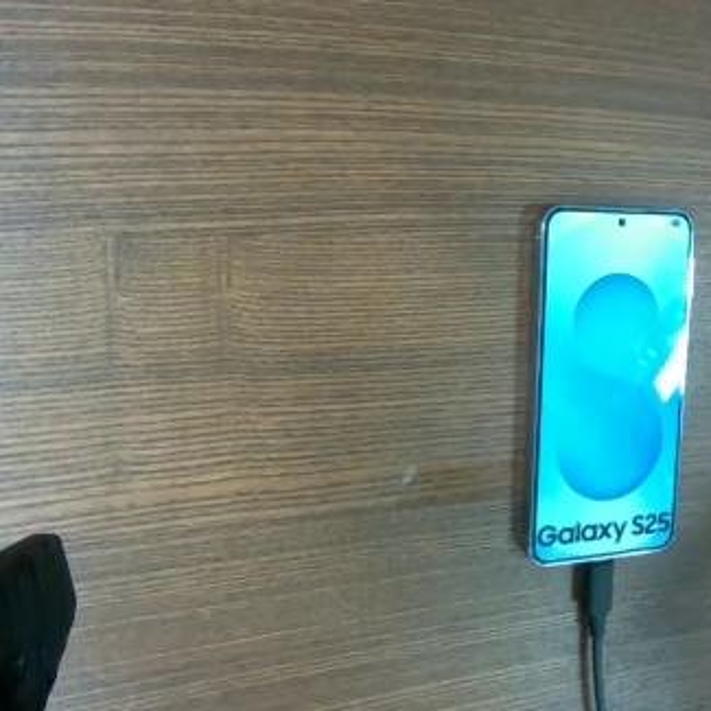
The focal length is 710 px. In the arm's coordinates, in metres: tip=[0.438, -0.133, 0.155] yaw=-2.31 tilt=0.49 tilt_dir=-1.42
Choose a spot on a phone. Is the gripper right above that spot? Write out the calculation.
Phone: pixel (611, 252)
Spot straight below the gripper: (268, 378)
Gap right in the image ≈ 0.135 m
Gap up in the image ≈ 0.046 m
Image right, in the arm's axes = (cos(yaw), sin(yaw)) = (cos(-2.31), sin(-2.31)) = (-0.674, -0.739)
Image up, in the arm's axes = (-sin(yaw), cos(yaw)) = (0.739, -0.674)
Move = gap right × image right + gap up × image up = 0.135 × (-0.674, -0.739) + 0.046 × (0.739, -0.674) = (-0.057, -0.131) m
Target = tip + move = (0.438, -0.133) + (-0.057, -0.131) = (0.381, -0.264) m
Length of the move = √((-0.057)² + (-0.131)²) = 0.143 m
Lined up (within 0.02 m)? 0.143 ≥ 0.02, so no
